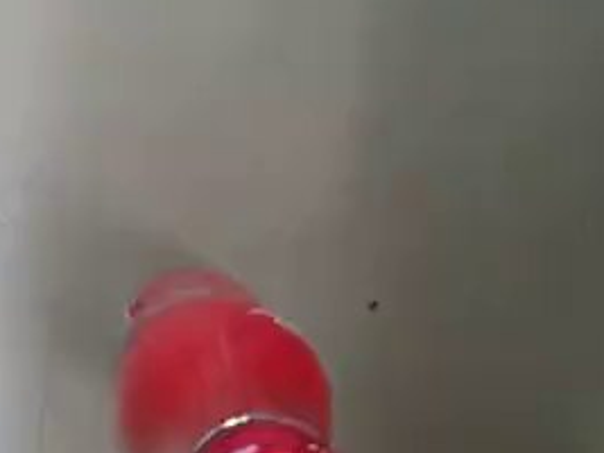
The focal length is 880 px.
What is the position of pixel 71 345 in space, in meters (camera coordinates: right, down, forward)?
(-0.082, 0.042, 0.302)

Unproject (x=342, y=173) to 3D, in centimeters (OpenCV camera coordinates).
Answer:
(1.4, -1.9, 31.9)

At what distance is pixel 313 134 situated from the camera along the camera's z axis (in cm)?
31.6

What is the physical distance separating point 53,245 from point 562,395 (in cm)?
19.7

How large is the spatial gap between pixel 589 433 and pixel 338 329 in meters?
0.107

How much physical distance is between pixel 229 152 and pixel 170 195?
0.026 m

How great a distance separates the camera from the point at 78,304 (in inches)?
11.89

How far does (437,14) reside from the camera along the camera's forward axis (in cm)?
32.3

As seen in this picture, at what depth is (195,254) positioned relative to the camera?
310 millimetres

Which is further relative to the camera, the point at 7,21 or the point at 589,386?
the point at 589,386

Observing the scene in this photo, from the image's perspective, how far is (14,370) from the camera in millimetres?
298

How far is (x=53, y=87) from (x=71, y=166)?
0.090 ft

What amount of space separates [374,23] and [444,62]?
2.9cm

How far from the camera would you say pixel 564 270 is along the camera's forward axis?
13.28 inches

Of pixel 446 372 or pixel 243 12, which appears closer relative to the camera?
pixel 243 12

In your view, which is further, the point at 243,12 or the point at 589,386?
the point at 589,386

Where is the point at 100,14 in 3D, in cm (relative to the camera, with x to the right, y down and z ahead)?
(-6.9, -7.2, 30.0)

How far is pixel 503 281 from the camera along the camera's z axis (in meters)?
0.333

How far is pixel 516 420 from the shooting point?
1.103ft

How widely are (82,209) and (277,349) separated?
13.6 centimetres

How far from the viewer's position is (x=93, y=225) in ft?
0.991
